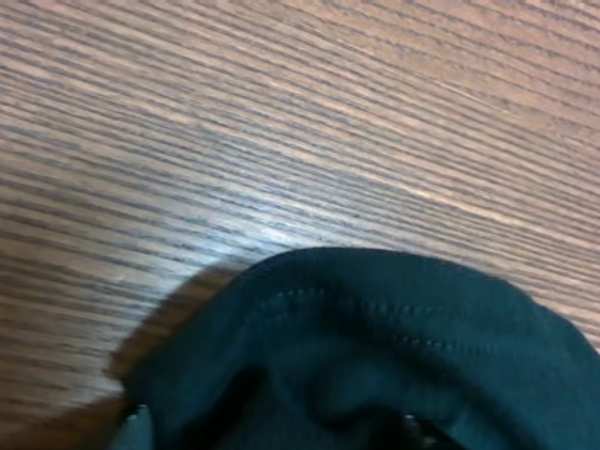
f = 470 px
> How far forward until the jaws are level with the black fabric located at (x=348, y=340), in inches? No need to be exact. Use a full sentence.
Ignoring sideways offset, the black fabric located at (x=348, y=340) is ahead of the fingertips along the gripper's axis by 1 in.
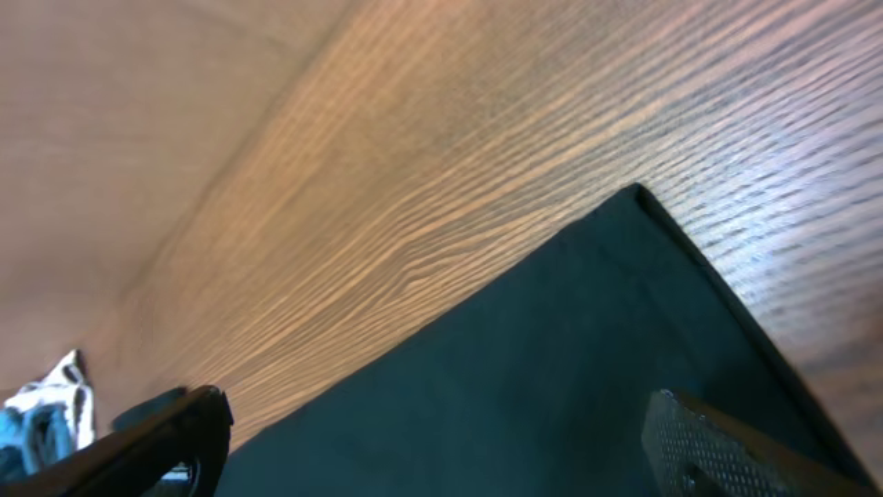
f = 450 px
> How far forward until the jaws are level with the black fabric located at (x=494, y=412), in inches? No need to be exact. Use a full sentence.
Ignoring sideways offset, the black fabric located at (x=494, y=412) is ahead of the fingertips along the gripper's axis by 3 in.
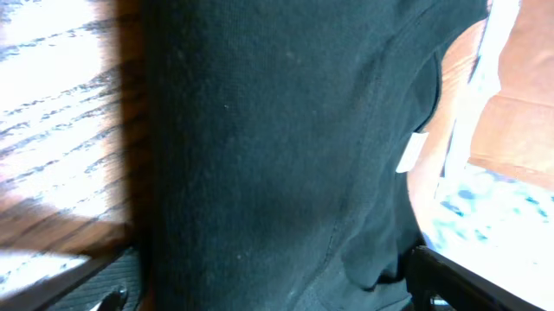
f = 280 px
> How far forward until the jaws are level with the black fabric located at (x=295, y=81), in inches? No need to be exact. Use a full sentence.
Ignoring sideways offset, the black fabric located at (x=295, y=81) is ahead of the fingertips along the gripper's axis by 1 in.
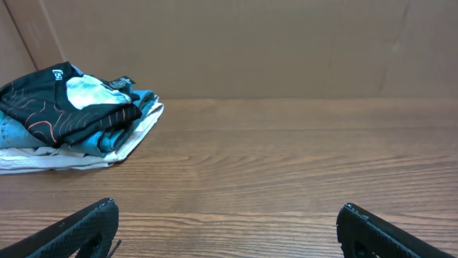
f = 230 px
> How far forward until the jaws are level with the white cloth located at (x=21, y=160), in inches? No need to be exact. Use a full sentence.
Ignoring sideways offset, the white cloth located at (x=21, y=160) is ahead of the fingertips along the gripper's axis by 9 in.
